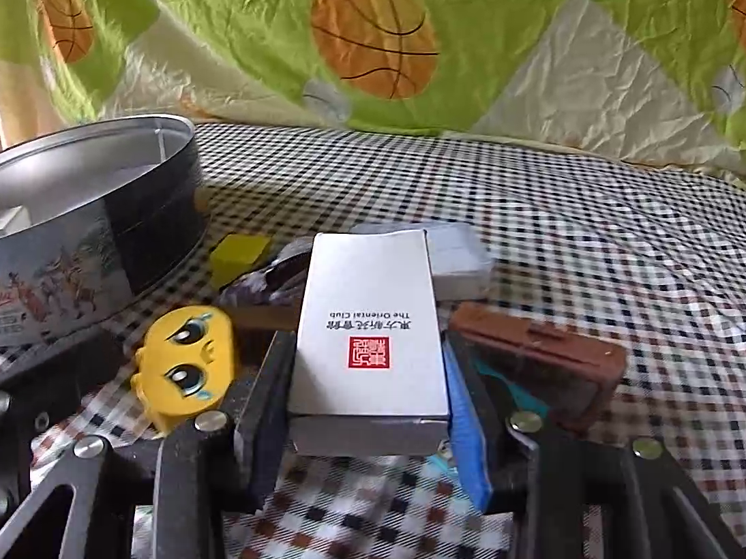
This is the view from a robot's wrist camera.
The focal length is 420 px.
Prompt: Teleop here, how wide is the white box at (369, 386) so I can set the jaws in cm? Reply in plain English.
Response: The white box at (369, 386) measures 3.9 centimetres across.

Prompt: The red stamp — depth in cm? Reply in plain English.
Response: From the look of it, the red stamp is 10.9 centimetres from the camera.

